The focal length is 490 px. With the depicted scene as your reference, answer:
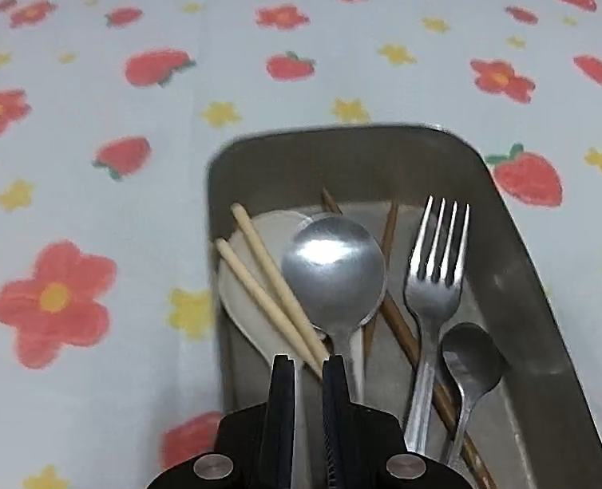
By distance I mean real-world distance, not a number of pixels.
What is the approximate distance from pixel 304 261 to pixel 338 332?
0.106 ft

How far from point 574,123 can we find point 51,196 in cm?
36.2

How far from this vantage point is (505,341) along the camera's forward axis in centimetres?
20.3

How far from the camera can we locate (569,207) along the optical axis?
26.9 cm

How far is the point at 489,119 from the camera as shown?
314 mm

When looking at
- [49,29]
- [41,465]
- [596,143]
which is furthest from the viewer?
[49,29]

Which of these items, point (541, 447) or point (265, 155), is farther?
point (265, 155)

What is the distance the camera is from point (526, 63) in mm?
365

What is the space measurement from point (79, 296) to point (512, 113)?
0.302m

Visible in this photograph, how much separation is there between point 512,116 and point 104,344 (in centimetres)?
29.6

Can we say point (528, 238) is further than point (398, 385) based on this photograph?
Yes

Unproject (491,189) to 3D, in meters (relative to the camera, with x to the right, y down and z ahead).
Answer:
(0.082, -0.024, 0.201)

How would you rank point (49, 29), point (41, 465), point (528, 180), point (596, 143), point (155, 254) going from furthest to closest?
point (49, 29)
point (596, 143)
point (528, 180)
point (155, 254)
point (41, 465)

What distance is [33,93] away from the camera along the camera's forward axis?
1.047 ft

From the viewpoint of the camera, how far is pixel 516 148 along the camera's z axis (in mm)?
297

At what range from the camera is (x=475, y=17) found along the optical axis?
40.9cm

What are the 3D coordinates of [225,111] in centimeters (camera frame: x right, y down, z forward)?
(-4.9, -8.5, 30.5)

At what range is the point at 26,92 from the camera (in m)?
0.321

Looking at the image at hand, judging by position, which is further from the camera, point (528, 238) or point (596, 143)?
point (596, 143)

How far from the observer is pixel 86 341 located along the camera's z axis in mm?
209

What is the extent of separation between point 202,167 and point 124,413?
14.5 cm

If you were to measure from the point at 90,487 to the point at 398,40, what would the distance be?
370 millimetres

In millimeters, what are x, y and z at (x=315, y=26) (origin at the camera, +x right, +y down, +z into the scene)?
(12, -178, 375)
